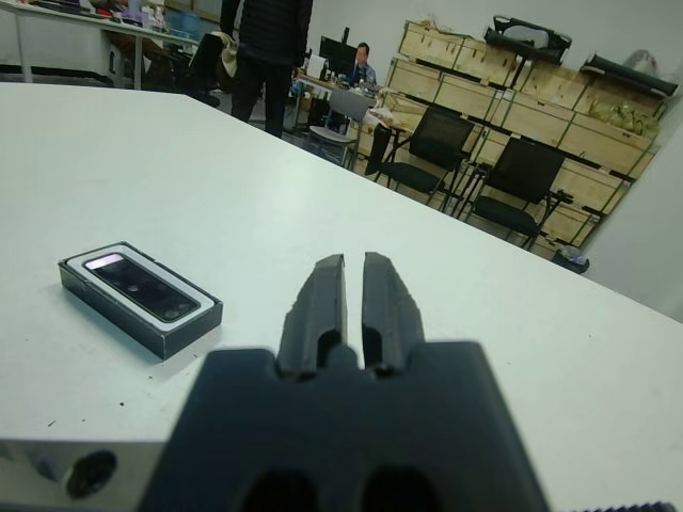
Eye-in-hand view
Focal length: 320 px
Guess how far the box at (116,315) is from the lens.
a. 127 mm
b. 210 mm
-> b
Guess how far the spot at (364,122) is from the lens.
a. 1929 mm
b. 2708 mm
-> b
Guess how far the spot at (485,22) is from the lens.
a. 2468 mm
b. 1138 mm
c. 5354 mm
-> a
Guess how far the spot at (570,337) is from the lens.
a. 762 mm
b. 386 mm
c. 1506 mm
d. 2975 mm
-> b
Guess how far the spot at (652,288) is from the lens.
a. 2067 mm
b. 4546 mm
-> a
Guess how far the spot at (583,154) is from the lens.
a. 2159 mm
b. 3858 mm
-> a
